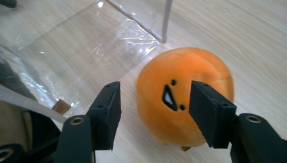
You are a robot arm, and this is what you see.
I want to know how far pixel (x=255, y=62) is from the camera. Use cm. Write numbers in words.
Answer:
twenty-nine centimetres
If I'm looking through this camera, how far away is pixel (x=240, y=92)? Use cm. Write numbers in words.
Answer:
twenty-seven centimetres
Verify: pixel (x=193, y=126) has smaller depth from the camera than pixel (x=236, y=49). Reply YES or NO.
Answer:
YES
depth from camera for pixel (x=251, y=86)
Use cm. Write numbers in words.
Answer:
twenty-seven centimetres
Straight-line distance, pixel (x=179, y=82) to the round toy at (x=184, y=102)? Use cm. Write numbers in words.
Answer:
two centimetres
